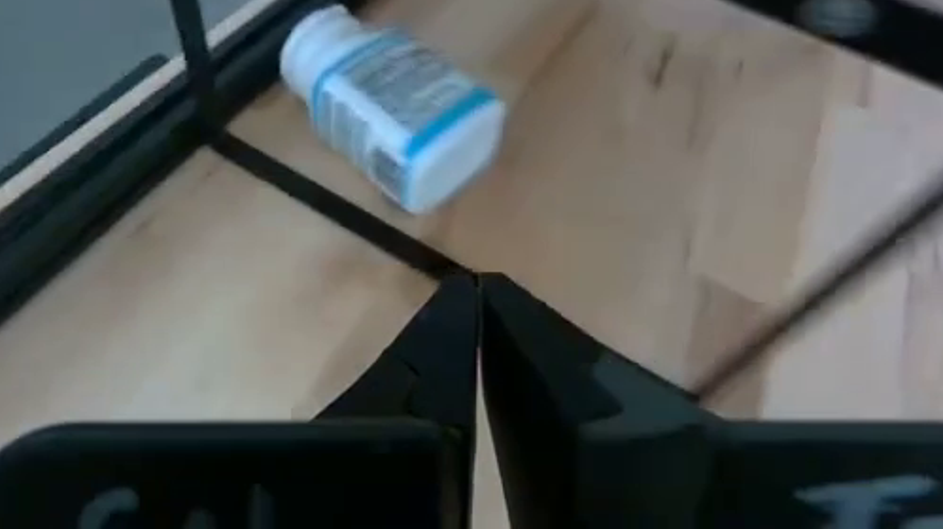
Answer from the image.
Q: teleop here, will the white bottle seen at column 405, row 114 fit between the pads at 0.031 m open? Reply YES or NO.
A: NO
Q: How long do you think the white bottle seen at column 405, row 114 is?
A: Roughly 9.3 cm
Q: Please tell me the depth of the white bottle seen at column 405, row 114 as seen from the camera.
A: Roughly 22.2 cm
